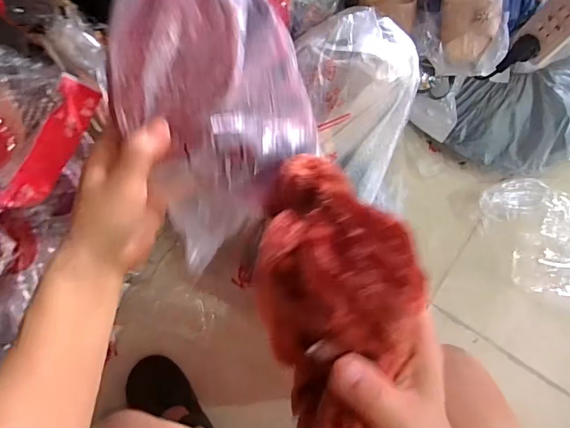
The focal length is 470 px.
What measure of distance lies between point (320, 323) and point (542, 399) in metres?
0.802

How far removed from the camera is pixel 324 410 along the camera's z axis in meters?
0.269

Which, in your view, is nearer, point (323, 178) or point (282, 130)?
point (323, 178)

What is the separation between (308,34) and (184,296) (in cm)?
49.4

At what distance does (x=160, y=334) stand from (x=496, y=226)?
2.082ft

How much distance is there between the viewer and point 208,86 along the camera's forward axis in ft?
1.138

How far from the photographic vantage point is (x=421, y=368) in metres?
0.275

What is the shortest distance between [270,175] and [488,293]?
2.115 ft

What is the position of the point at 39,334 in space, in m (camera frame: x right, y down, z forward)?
(-0.154, 0.075, 0.313)

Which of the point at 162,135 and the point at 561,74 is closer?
the point at 162,135

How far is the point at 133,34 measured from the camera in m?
0.331

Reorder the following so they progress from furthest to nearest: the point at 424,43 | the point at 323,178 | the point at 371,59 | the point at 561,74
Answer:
1. the point at 561,74
2. the point at 424,43
3. the point at 371,59
4. the point at 323,178

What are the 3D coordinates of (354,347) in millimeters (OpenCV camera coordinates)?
(38, 71, 259)

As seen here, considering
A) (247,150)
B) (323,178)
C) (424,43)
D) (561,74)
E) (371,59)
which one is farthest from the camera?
(561,74)

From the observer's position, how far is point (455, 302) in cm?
86.2

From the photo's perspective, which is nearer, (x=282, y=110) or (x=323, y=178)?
(x=323, y=178)

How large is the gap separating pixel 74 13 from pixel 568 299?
0.913m

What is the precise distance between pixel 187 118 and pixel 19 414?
21.4 centimetres

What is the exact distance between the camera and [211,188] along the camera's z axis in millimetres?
361

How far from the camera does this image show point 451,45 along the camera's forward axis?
702mm

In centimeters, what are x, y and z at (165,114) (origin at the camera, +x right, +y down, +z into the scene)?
(-8.6, -7.3, 34.1)

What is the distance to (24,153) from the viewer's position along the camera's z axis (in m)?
0.441

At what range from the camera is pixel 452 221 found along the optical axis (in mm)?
866
